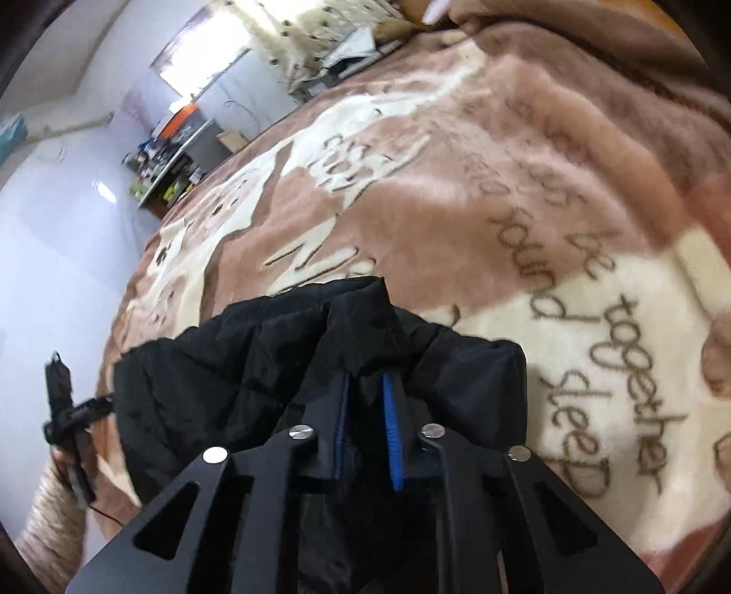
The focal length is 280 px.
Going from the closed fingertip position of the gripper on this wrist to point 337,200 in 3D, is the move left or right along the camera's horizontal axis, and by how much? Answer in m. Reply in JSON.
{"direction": "left", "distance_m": 0.038}

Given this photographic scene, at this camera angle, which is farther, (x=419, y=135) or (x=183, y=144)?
(x=183, y=144)

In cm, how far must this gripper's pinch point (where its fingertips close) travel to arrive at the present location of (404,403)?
3.9

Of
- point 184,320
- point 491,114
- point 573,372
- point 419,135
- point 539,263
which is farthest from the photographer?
point 184,320

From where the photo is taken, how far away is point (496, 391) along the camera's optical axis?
0.129 metres

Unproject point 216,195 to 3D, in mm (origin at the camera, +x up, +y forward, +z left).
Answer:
(393, 829, 513)

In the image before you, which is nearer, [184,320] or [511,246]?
[511,246]

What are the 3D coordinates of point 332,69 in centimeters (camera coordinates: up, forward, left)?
(126.3, 108.7, 16.2)

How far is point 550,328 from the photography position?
0.568 feet

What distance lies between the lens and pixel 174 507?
0.143 ft

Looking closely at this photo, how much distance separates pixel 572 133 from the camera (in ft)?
0.606

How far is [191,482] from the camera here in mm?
51

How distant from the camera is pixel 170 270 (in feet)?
2.394

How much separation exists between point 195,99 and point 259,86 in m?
0.515

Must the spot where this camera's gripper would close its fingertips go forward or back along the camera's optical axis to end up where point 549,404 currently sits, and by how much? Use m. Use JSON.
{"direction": "forward", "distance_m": 0.023}

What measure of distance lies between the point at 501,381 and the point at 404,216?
0.212 metres

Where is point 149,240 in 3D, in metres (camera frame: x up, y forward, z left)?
(0.324, 1.031, 1.022)

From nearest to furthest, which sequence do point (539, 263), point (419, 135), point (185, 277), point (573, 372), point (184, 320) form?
point (573, 372)
point (539, 263)
point (419, 135)
point (184, 320)
point (185, 277)

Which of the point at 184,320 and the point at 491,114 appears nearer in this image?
the point at 491,114

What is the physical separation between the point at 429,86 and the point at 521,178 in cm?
41.0

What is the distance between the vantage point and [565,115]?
18.4 cm

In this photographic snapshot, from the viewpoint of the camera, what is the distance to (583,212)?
174 mm

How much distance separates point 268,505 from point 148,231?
2276mm

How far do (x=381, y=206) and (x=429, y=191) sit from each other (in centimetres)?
6.4

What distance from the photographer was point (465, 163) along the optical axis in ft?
0.888

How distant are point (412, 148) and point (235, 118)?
72.64 inches

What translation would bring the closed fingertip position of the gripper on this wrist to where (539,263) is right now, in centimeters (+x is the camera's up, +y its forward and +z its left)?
(7.1, 6.0, -13.8)
